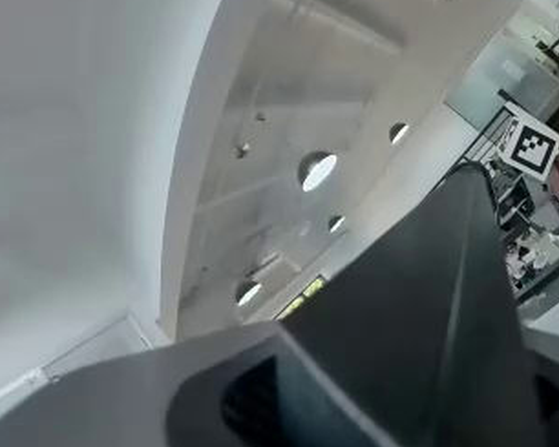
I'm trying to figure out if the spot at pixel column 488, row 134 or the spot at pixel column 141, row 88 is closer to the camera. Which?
the spot at pixel column 141, row 88
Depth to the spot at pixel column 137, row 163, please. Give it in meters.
1.74 m
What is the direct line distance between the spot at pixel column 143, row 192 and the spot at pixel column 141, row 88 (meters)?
0.61 m
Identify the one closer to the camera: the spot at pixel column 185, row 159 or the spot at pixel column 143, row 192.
the spot at pixel column 185, row 159
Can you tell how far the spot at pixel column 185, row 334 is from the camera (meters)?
5.16 m
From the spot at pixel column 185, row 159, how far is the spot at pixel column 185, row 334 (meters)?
4.57 m
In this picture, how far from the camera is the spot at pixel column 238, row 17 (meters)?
0.95 m
